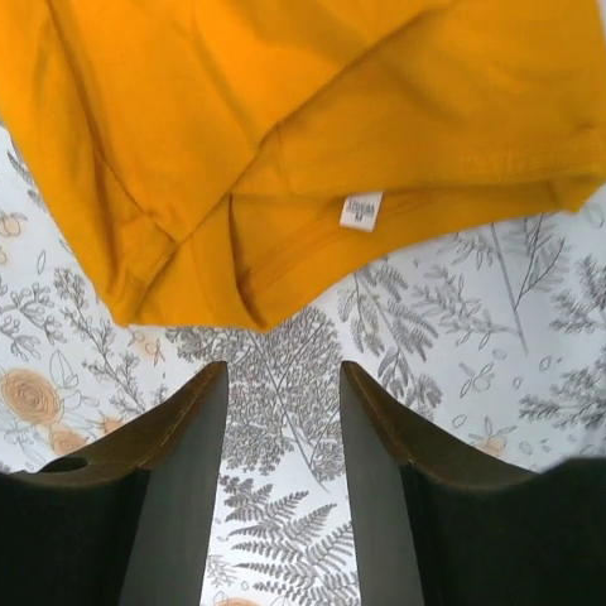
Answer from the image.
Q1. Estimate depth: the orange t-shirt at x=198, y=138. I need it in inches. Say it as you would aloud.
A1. eight inches

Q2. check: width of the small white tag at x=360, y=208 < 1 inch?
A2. yes

